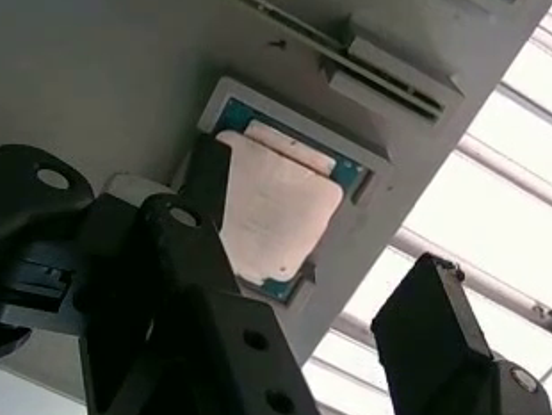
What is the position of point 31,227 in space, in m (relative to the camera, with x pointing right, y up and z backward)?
(-0.036, -0.003, -0.103)

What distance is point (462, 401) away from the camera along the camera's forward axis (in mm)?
121

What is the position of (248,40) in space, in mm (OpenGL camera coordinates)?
(-8, 49, -211)

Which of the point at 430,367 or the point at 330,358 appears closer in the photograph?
the point at 430,367

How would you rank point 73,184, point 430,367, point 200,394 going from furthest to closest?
point 430,367
point 73,184
point 200,394

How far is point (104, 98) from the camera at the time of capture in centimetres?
21.8

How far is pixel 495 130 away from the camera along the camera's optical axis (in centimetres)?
22.9

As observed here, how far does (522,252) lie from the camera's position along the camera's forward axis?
0.25 meters

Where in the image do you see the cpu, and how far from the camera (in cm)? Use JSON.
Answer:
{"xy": [276, 207], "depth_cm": 21.6}

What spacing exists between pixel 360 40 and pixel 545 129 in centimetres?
7.9

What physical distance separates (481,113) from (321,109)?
0.170ft

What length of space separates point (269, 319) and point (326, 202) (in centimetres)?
12.3

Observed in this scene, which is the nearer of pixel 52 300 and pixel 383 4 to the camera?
pixel 52 300

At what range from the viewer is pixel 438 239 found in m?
0.24

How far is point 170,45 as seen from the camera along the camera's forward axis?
0.694 feet

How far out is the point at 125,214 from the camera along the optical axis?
122 millimetres

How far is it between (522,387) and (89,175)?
0.15 meters

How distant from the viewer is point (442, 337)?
0.14 meters
